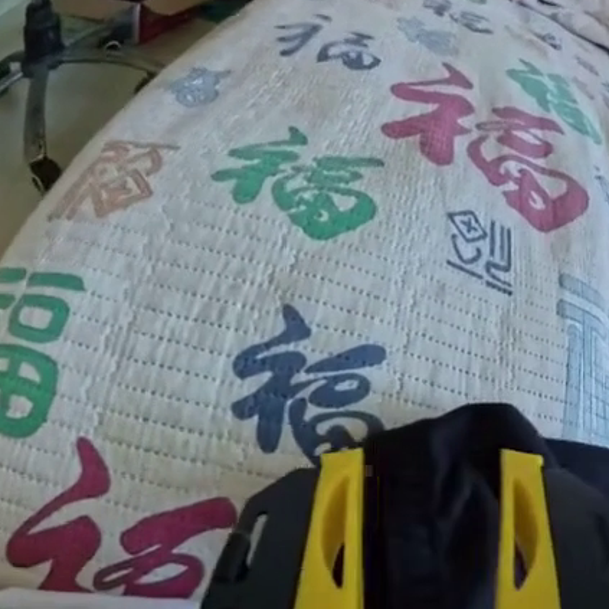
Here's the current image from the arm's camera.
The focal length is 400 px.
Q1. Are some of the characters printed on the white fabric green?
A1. Yes, some of the printed characters are green.

Q2. Depth of the point at column 593, row 474 from the viewer? Reply in plain English.
A2. The point at column 593, row 474 appears at a camera distance of 17.5 cm.

Q3. Tell me how far it is between the bed @ column 337, row 215 and the point at column 233, row 208. Reply in plain English.
A3. The direct distance between the bed @ column 337, row 215 and the point at column 233, row 208 works out to 5.8 cm.

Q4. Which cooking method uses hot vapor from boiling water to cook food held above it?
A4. Steaming

Q5. How far away does the bed @ column 337, row 215 sit from the point where this was shot? Reply in plain English.
A5. The distance from the camera to the bed @ column 337, row 215 is 24.0 cm.

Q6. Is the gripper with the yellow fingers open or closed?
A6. It is open.

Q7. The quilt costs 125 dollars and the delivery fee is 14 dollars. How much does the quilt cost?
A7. The quilt costs 125 dollars.

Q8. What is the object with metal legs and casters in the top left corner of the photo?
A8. It is the base of a swivel chair.

